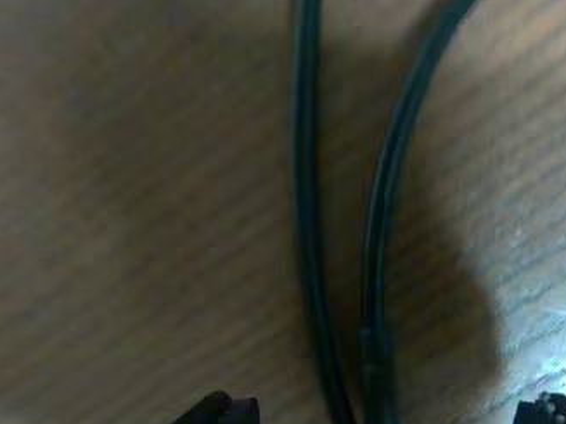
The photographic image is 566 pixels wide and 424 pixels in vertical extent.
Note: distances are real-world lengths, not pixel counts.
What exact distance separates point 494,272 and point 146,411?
0.251 ft

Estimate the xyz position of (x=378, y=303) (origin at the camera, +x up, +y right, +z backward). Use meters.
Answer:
(-0.018, 0.019, -0.109)

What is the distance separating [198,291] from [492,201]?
61 mm

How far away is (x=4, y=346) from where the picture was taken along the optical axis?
0.420 ft

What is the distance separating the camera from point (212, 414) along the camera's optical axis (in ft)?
0.288

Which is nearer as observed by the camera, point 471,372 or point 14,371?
point 471,372

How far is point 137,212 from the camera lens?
0.119m

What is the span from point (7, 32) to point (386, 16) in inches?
2.94

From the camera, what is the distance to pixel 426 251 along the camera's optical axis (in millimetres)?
106

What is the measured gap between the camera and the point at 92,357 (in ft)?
0.405

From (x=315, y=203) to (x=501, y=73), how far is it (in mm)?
43

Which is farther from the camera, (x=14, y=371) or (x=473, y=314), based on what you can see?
(x=14, y=371)

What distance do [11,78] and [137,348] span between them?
0.059 m

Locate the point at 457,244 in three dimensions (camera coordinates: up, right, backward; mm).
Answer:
(-6, 34, -105)

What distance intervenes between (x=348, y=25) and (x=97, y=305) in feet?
0.247

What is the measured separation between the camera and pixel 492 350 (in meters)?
0.105

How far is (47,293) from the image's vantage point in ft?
0.410

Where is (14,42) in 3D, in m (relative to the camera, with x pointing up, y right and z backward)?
(0.033, -0.051, -0.123)

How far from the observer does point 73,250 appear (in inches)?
4.84

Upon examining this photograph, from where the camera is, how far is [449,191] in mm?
105
